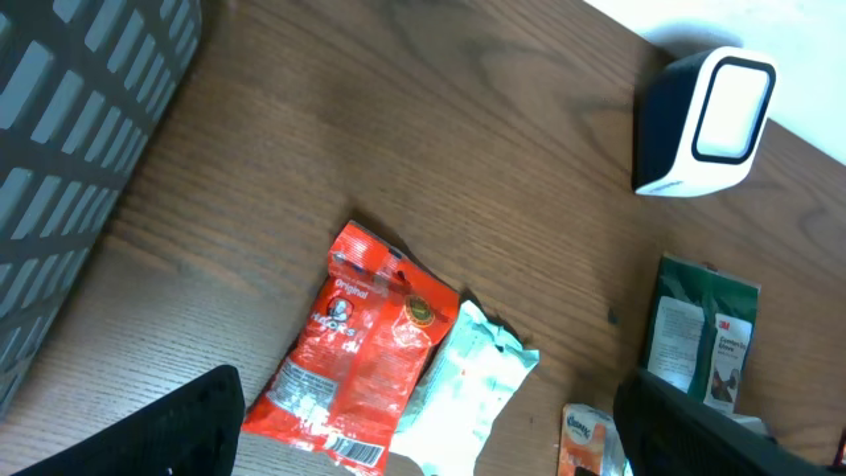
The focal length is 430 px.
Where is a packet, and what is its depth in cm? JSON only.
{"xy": [331, 405], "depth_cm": 29.7}
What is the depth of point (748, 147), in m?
0.378
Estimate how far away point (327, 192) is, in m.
0.332
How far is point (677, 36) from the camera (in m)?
0.418
